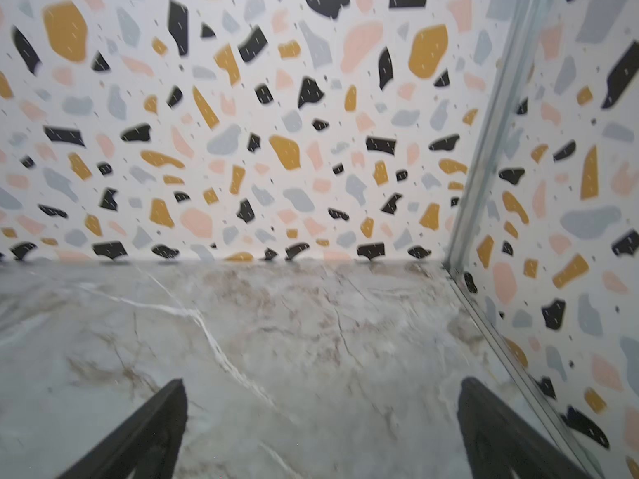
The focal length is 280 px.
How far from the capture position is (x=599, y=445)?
29.9 cm

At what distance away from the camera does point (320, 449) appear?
0.876ft

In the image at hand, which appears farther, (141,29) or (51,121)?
(51,121)

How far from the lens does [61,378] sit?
1.048 feet

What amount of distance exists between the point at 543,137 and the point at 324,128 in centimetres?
30.8

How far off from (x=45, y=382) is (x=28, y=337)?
0.294 ft

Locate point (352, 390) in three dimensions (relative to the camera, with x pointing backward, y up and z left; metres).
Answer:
(-0.316, -0.160, -0.038)

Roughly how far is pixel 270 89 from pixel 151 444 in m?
0.430

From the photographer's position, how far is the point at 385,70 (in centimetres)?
40.7

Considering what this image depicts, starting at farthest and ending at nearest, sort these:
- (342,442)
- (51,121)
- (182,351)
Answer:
1. (51,121)
2. (182,351)
3. (342,442)

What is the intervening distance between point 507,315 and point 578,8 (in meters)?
0.387

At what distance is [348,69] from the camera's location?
40.5 centimetres

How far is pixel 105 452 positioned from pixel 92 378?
1.129 feet

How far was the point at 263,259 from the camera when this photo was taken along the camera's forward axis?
1.812 feet

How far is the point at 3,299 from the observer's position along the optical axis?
0.416 m

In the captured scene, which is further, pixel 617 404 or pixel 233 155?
pixel 233 155

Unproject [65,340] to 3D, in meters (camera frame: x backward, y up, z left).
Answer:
(-0.362, -0.121, 0.325)

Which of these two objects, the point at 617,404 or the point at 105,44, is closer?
the point at 617,404

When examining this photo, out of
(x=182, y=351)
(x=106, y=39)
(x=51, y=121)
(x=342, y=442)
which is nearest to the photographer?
(x=342, y=442)

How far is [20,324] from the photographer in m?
0.380

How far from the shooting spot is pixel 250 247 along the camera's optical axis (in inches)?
21.17

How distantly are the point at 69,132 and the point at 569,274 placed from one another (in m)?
0.722

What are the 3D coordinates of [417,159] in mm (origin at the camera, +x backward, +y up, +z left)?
(-470, 128, -167)
